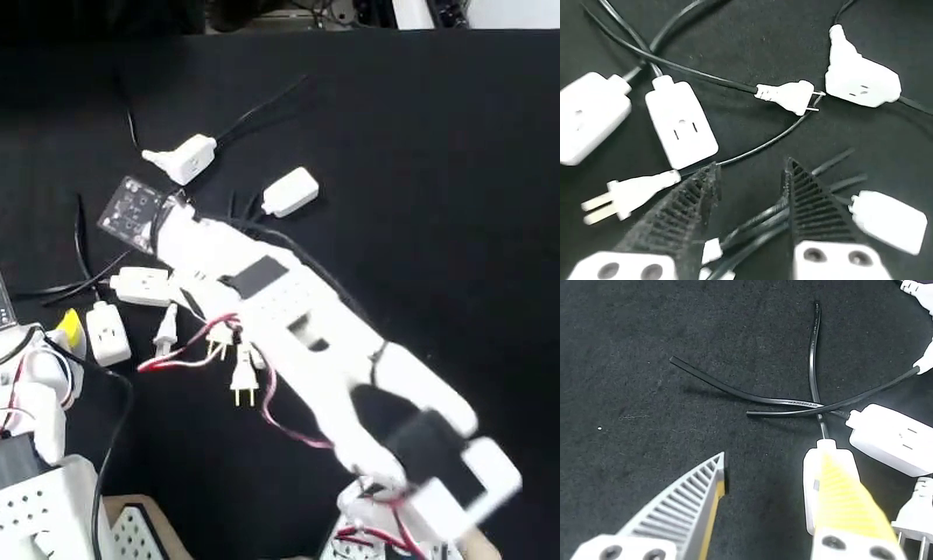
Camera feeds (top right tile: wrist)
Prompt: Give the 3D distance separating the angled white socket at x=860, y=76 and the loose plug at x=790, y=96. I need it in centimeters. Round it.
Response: 6 cm

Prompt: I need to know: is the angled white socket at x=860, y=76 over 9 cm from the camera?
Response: Yes

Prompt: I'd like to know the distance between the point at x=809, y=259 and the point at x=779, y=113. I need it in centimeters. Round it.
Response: 14 cm

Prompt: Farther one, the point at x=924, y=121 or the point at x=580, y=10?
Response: The point at x=924, y=121

